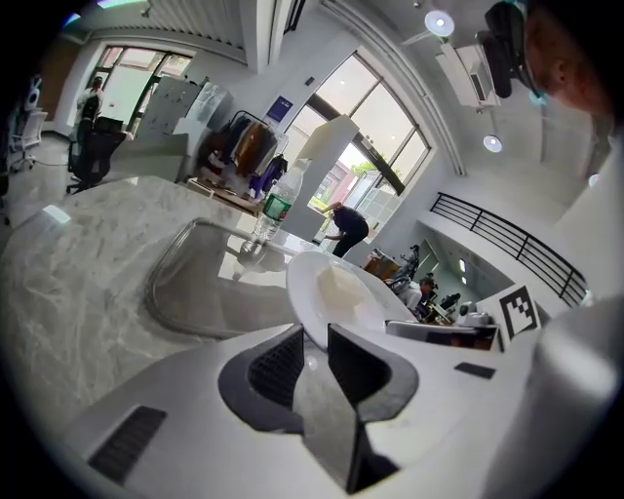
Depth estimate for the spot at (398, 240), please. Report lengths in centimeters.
About 444.8 cm.
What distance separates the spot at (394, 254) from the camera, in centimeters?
About 472.2 cm.
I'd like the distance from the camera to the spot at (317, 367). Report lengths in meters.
About 0.170 m.
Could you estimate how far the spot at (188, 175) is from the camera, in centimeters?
About 172.7 cm.
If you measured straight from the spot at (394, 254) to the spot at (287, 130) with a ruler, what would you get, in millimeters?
About 4801 mm.
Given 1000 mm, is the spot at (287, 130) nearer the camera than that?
No.
